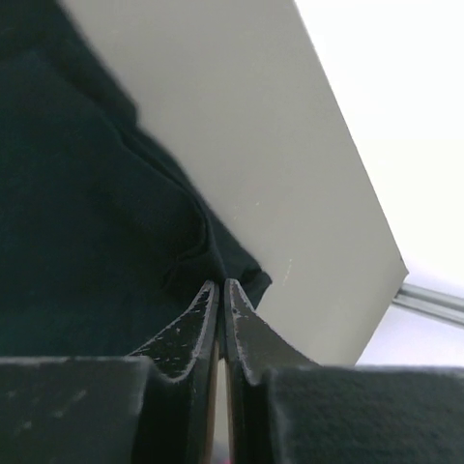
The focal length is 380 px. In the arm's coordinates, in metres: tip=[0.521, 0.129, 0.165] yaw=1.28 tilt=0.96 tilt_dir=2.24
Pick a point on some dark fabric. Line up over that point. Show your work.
Dark fabric: at (71, 239)
Where the gripper would land: (93, 243)
Gap right in the image: about -0.014 m
Gap up in the image: about 0.004 m
Image right, in the arm's axes = (cos(yaw), sin(yaw)) = (cos(1.28), sin(1.28)) = (0.287, 0.958)
Image up, in the arm's axes = (-sin(yaw), cos(yaw)) = (-0.958, 0.287)
Move = gap right * image right + gap up * image up = -0.014 * (0.287, 0.958) + 0.004 * (-0.958, 0.287) = (-0.008, -0.012) m
Target = tip + move = (0.521, 0.129) + (-0.008, -0.012) = (0.513, 0.117) m
Length of the move = sqrt((-0.008)^2 + (-0.012)^2) = 0.014 m
Lined up to begin with (within 0.02 m)? 0.014 < 0.02, so yes
